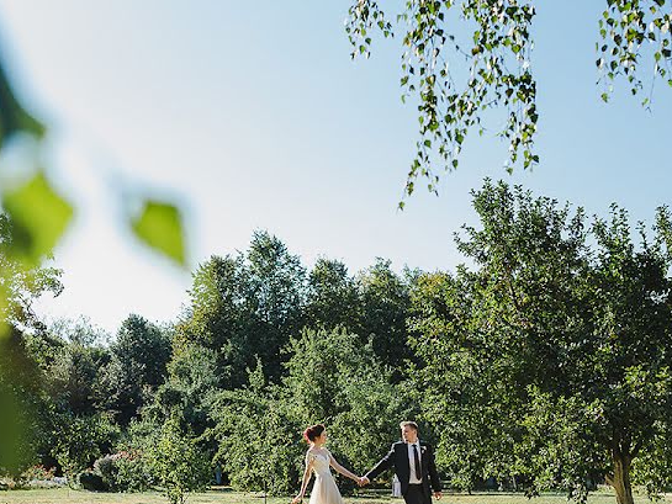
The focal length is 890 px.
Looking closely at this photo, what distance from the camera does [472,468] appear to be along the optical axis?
54.2 ft

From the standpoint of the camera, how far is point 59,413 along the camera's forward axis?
65.5ft

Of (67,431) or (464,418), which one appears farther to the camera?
(67,431)

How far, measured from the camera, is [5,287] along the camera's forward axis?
3.49 ft

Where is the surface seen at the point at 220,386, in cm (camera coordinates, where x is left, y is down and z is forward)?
(599, 695, 4564)

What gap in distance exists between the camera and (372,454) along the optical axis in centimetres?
2556

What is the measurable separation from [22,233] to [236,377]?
5099 cm

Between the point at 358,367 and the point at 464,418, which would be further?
the point at 358,367

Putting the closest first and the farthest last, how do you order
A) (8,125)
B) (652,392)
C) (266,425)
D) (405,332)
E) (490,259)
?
(8,125)
(652,392)
(490,259)
(266,425)
(405,332)

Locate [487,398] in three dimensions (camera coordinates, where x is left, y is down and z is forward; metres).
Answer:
(-2.81, 2.74, 16.77)

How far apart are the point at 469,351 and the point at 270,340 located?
121 ft

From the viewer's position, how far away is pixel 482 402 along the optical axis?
659 inches

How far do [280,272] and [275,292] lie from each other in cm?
142

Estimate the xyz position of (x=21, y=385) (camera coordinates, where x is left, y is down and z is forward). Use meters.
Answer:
(0.50, 0.21, 1.39)

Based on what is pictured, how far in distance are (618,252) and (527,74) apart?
32.8ft

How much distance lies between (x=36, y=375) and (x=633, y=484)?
17.6 metres

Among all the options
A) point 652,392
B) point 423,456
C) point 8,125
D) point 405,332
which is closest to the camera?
point 8,125

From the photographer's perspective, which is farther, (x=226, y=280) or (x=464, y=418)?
(x=226, y=280)

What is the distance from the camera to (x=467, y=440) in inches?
652

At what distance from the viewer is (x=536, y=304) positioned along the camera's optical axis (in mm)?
17022

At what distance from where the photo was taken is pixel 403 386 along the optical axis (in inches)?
1044

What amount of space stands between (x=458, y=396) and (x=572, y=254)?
11.7ft

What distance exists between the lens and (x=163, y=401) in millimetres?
40736
